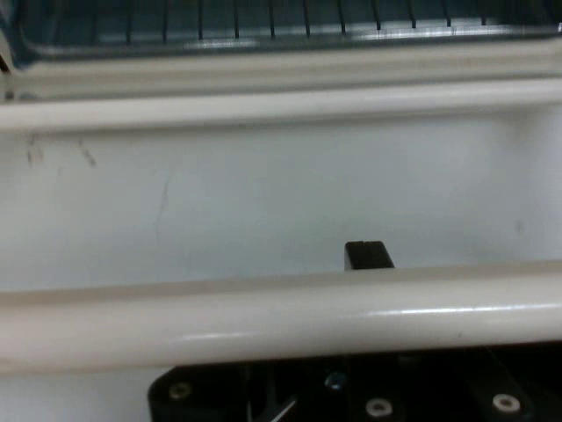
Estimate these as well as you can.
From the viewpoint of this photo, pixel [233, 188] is 0.33 m away.
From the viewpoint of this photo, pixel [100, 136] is 0.35 m away.
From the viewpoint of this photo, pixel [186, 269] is 0.31 m away.
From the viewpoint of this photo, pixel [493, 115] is 0.35 m away.
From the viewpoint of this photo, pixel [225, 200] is 0.33 m away.
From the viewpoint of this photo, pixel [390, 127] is 0.35 m away.
